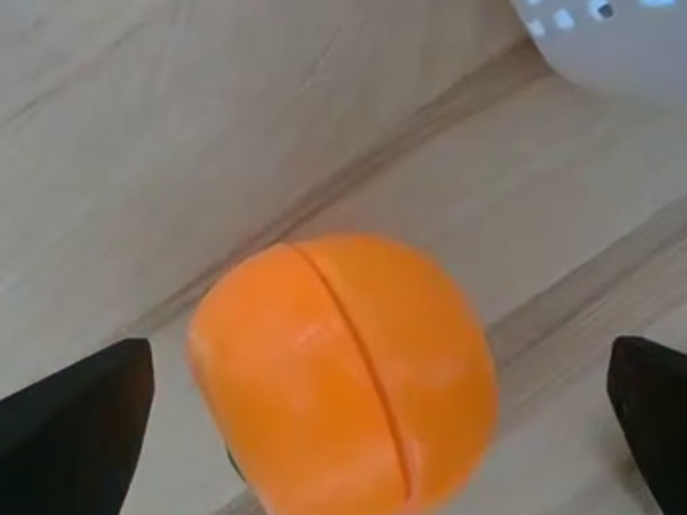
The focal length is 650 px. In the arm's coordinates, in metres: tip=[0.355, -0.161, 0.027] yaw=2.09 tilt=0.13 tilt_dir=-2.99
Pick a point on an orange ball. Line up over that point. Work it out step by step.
Orange ball: at (344, 384)
Spot straight below the gripper: (388, 373)
Offset right in the picture ~ -0.007 m
Offset up in the picture ~ 0.003 m
Picture right, in the arm's axes = (cos(yaw), sin(yaw)) = (cos(2.09), sin(2.09)) = (-0.496, 0.868)
Picture up, in the arm's axes = (-sin(yaw), cos(yaw)) = (-0.868, -0.496)
Move = offset right * picture right + offset up * picture up = -0.007 * (-0.496, 0.868) + 0.003 * (-0.868, -0.496) = (0.001, -0.008) m
Goal = tip + move = (0.355, -0.161) + (0.001, -0.008) = (0.356, -0.169) m
Distance to move = sqrt(0.001**2 + (-0.008)**2) = 0.008 m
Lined up before the move (within 0.02 m)? 0.008 < 0.02, so yes
